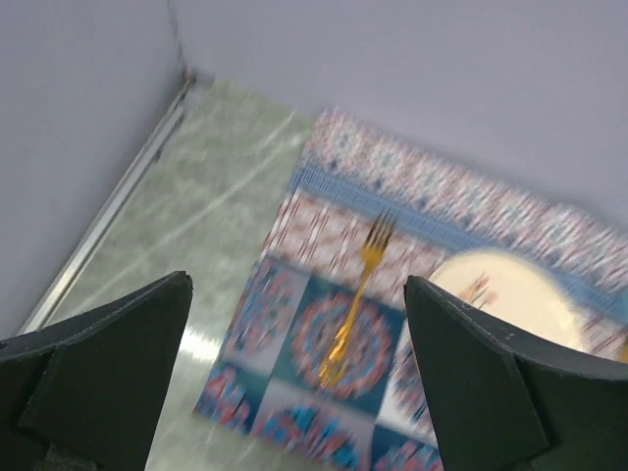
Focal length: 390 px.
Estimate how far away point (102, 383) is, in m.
0.088
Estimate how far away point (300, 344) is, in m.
0.405
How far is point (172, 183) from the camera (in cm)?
44.9
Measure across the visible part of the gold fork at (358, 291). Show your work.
Physical span: about 21.5 cm
Edge pixels: (326, 385), (386, 213)
Span in pixels = sqrt((386 - 326)^2 + (385 - 213)^2) = 182 px
